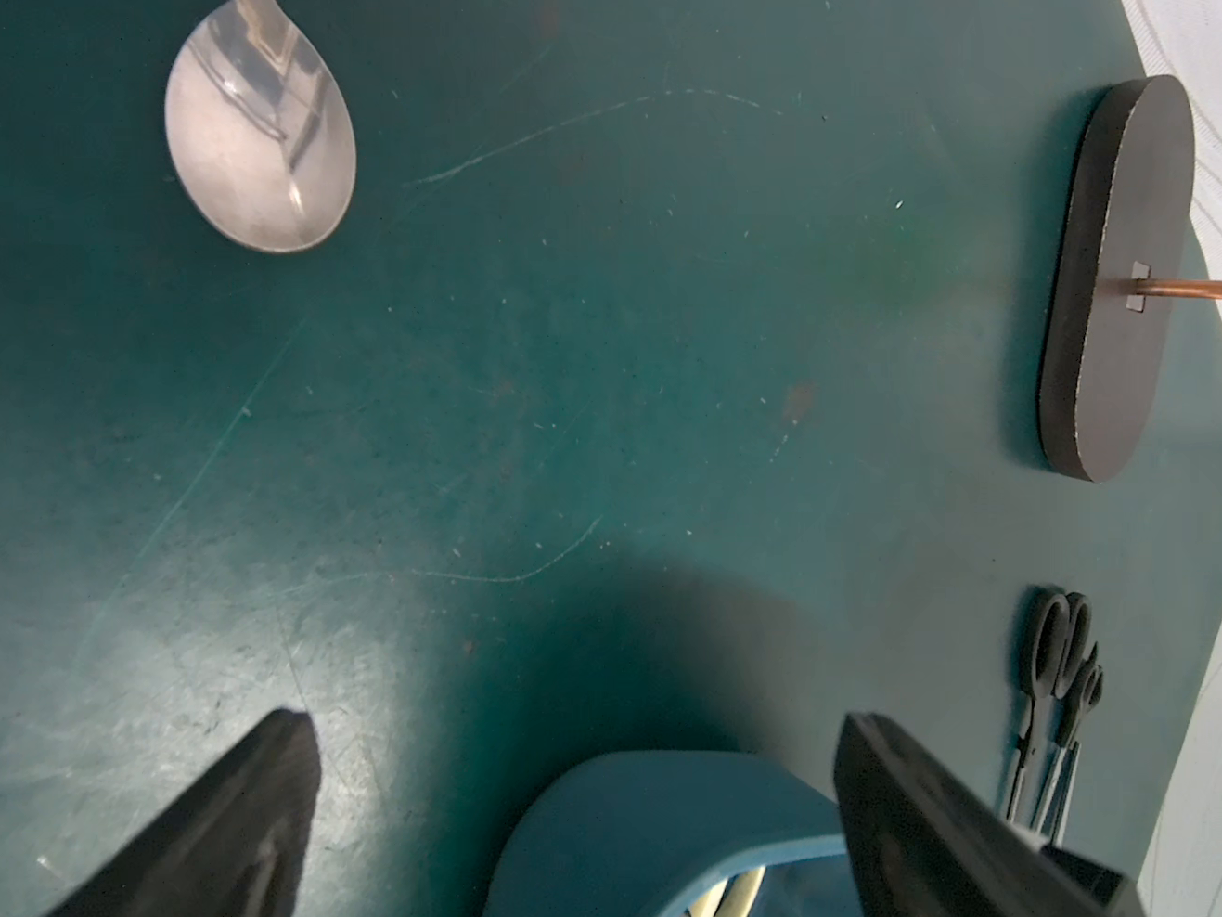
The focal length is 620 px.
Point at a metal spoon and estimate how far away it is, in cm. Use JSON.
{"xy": [263, 150], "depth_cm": 12.3}
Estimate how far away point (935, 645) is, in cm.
33.0
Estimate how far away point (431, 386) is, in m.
0.169
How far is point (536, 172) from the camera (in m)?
0.178
